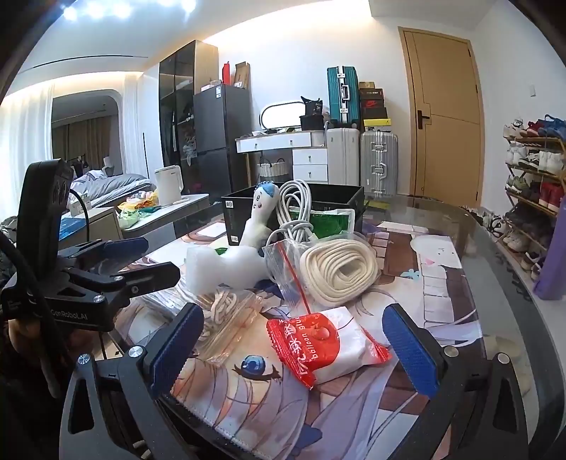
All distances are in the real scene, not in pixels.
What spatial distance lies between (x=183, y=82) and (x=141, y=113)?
1057mm

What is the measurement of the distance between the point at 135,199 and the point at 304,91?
2.058 m

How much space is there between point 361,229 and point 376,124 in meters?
1.810

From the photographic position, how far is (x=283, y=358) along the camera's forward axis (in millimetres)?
123

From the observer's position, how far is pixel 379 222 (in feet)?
1.254

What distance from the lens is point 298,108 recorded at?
207.6cm

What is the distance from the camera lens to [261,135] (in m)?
1.999

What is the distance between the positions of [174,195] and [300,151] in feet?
4.253

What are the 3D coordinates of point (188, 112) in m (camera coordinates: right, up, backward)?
(-1.366, 1.722, -2.187)

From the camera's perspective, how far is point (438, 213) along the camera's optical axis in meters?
0.449

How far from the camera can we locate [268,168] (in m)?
2.106

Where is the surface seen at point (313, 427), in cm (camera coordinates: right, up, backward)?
(1.1, -10.1, -8.9)

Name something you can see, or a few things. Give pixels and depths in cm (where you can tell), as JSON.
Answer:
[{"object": "cream rope coil", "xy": [340, 272]}, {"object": "blue cap", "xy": [268, 189], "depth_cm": 21.9}, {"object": "table", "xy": [478, 226], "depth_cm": 35.5}, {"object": "black box", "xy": [328, 197]}, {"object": "red-white balloon glue packet", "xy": [325, 343], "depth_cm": 12.4}]

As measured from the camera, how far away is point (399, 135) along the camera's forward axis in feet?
6.297

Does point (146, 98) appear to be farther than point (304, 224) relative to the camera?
Yes

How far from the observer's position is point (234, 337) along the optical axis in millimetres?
156

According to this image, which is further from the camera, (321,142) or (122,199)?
(321,142)

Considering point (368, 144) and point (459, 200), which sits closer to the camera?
point (368, 144)
